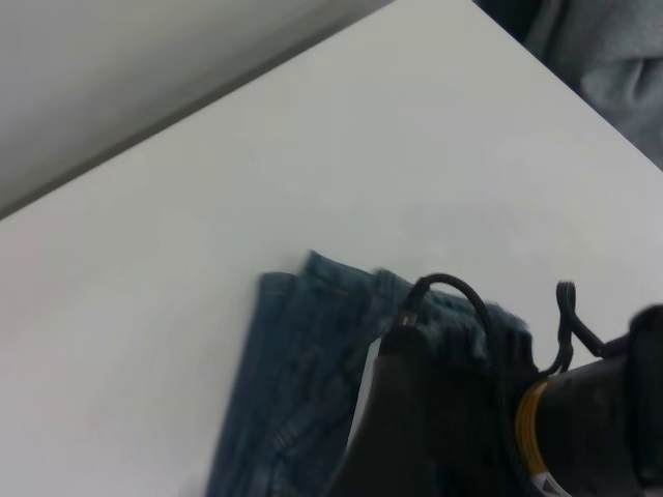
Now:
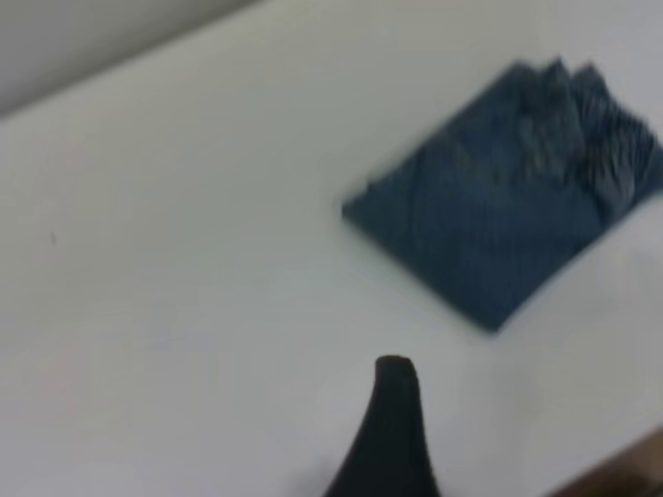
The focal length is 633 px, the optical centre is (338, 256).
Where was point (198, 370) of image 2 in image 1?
out of view
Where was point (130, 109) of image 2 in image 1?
out of view
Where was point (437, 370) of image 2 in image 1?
out of view
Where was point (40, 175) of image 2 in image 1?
out of view
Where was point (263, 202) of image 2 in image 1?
out of view
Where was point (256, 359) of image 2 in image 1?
out of view
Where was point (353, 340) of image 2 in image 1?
out of view
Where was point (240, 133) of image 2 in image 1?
out of view
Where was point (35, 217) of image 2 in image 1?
out of view
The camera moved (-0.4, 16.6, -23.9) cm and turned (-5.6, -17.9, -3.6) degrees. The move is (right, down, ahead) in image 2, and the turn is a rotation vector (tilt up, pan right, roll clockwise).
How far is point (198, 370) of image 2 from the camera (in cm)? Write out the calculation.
Same point in image 1: out of view, so can't triangulate
Estimated depth ~ 54.3 cm
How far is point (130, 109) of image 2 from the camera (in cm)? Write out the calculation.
Same point in image 1: out of view, so can't triangulate
Estimated depth ~ 63.9 cm
